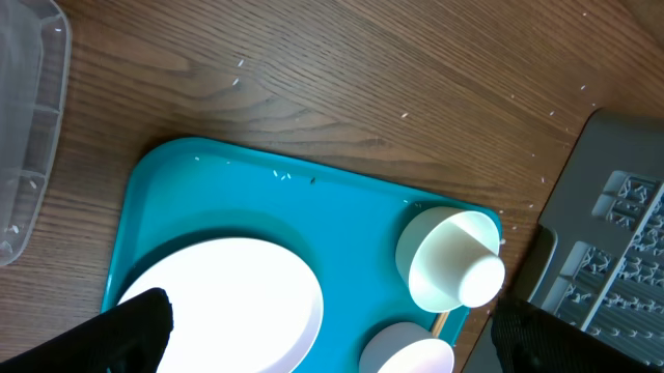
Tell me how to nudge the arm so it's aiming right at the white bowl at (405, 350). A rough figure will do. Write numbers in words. Right: eight centimetres, down: twenty-six centimetres
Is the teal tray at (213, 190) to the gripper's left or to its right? Left
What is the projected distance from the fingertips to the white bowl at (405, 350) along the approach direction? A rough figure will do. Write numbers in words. Nineteen centimetres
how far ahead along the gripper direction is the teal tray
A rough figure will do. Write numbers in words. Eighteen centimetres
